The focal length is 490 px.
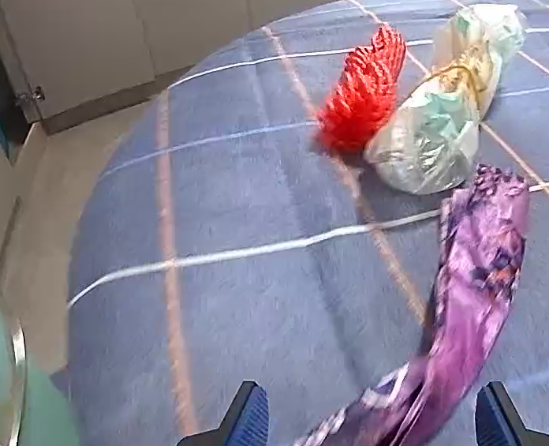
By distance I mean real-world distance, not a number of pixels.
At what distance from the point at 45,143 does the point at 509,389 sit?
6.058 ft

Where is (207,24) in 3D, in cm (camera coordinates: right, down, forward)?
(-26.0, -70.1, 162.2)

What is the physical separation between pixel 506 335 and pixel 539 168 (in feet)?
0.37

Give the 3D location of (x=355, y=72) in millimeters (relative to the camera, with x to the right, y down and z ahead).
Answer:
(42, -84, 258)

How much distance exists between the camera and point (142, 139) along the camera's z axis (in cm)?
29.1

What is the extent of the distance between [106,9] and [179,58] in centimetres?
33.4

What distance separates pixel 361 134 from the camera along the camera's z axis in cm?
24.6

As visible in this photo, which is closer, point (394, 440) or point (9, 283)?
point (394, 440)

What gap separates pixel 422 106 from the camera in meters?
0.21

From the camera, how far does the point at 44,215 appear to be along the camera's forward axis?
1.35m

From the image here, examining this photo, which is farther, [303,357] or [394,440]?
[303,357]

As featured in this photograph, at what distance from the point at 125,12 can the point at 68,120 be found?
0.46m

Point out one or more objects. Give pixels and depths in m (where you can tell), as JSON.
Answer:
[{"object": "red mesh net", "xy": [360, 90]}, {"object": "purple wrapper", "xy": [448, 323], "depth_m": 0.141}, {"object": "blue checked tablecloth", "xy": [252, 306], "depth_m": 0.181}]

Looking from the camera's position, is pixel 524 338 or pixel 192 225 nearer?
pixel 524 338

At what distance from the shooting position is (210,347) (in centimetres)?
16.4

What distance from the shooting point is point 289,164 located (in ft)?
0.82

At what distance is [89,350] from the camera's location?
0.17 m

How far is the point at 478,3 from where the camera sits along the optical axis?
405mm
